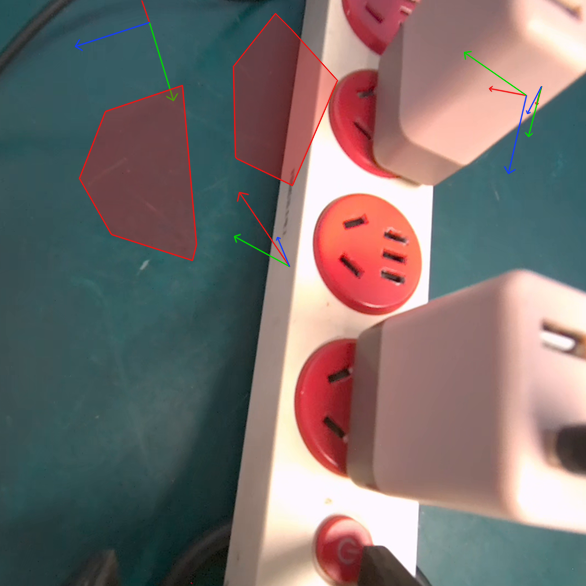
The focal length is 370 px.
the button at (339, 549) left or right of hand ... right
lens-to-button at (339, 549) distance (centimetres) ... 9.1
